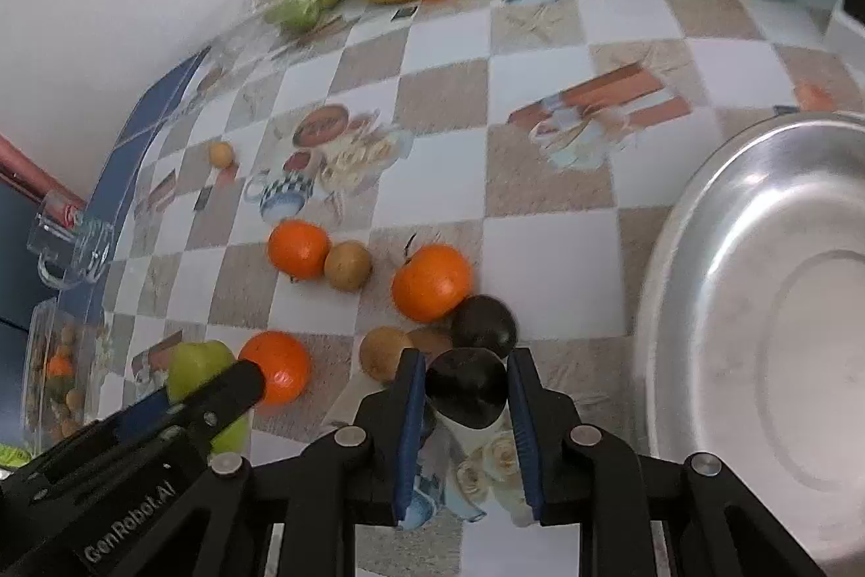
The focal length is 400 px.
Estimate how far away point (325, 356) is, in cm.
20.0
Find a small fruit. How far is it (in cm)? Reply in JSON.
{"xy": [296, 248], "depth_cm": 19.8}
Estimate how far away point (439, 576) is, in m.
0.138
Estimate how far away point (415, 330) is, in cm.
18.9
